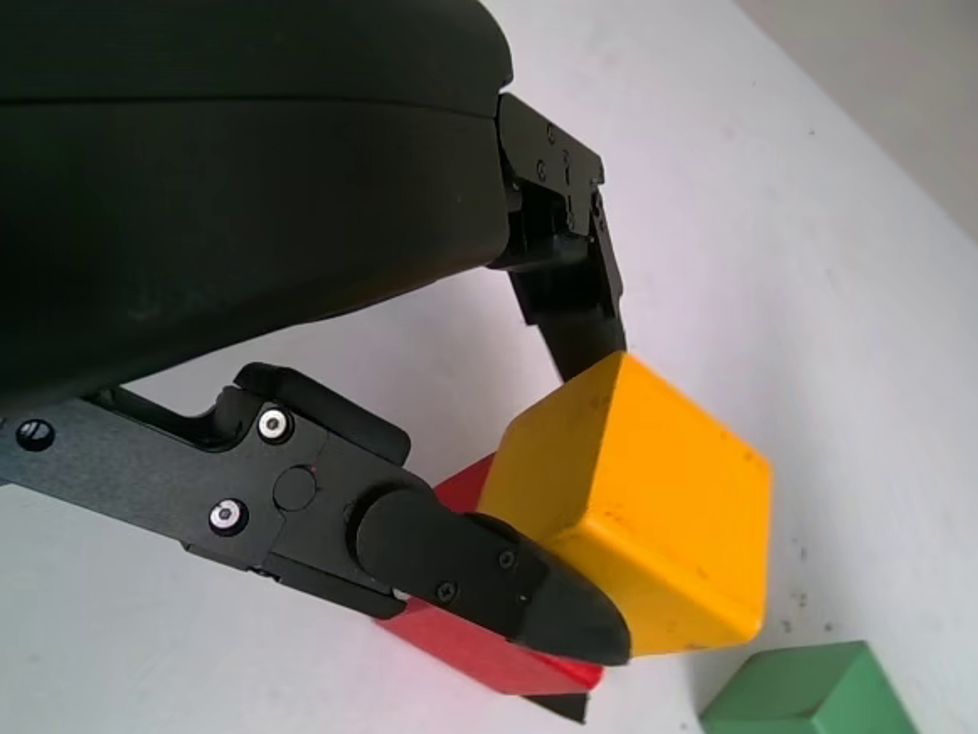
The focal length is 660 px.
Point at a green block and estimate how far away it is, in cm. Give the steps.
Position in the image: (808, 728)
Opposite edges: (704, 725), (913, 725)
Size in the image = 913 - 704 = 209 px
True size: about 6.5 cm
Depth = focal length * true size / size in the image = 660 * 6.5 / 209 = 20.5 cm
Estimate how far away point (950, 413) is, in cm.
42.3
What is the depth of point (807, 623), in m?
0.278
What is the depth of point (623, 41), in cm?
40.1
